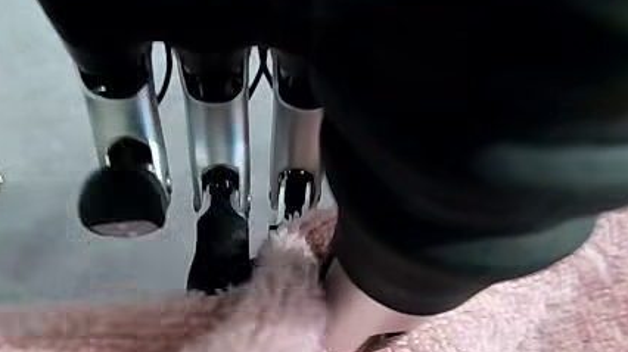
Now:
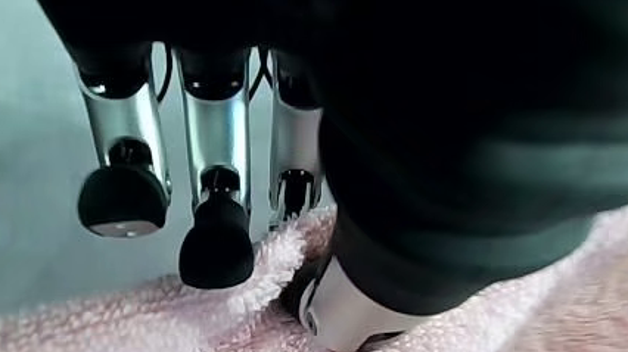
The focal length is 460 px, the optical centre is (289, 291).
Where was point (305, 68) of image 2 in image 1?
on the gripper
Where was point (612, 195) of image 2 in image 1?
on the gripper
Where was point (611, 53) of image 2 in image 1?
on the gripper
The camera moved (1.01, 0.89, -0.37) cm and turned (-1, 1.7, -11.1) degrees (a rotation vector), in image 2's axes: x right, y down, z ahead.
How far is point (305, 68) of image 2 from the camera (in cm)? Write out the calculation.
Same point in image 1: it moves with the camera, so can't triangulate
Estimated depth ≈ 6.4 cm
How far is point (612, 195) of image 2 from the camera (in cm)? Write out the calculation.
Same point in image 1: it moves with the camera, so can't triangulate
Estimated depth ≈ 5.8 cm
